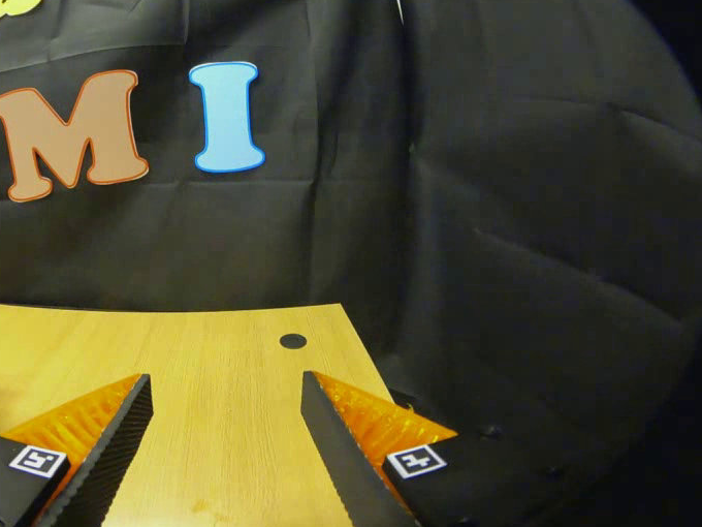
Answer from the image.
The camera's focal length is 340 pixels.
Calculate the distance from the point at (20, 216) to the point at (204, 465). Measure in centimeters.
77.9 cm
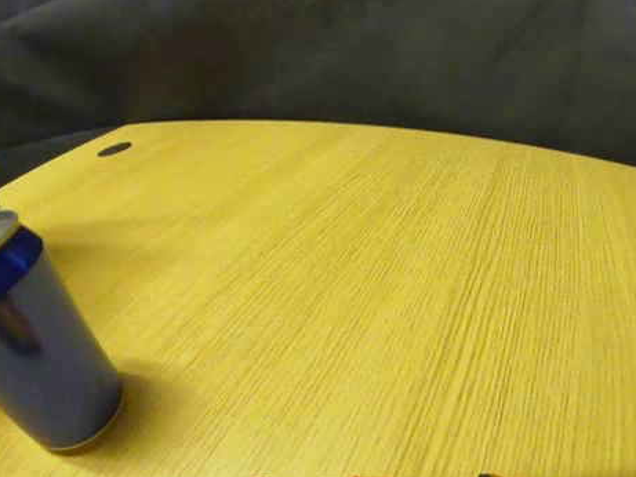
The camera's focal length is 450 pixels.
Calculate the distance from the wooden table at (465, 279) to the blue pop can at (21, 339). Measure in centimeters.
23.2 cm
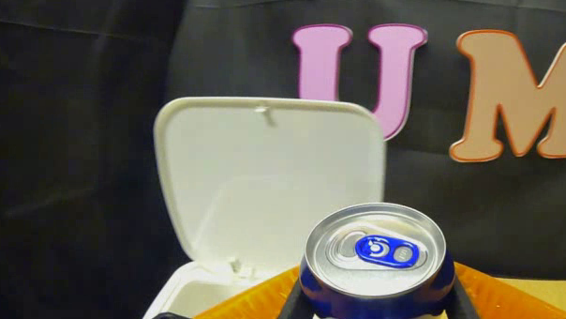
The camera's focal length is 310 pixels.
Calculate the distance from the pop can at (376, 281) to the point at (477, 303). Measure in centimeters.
4.3 cm
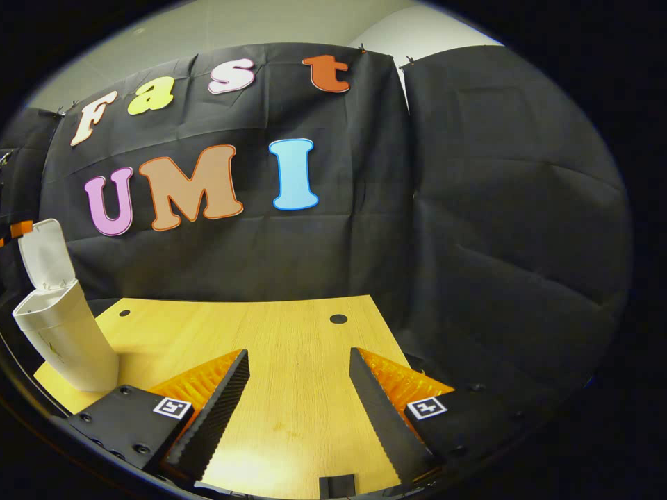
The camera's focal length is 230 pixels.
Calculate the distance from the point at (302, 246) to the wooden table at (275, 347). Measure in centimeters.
44.2 cm
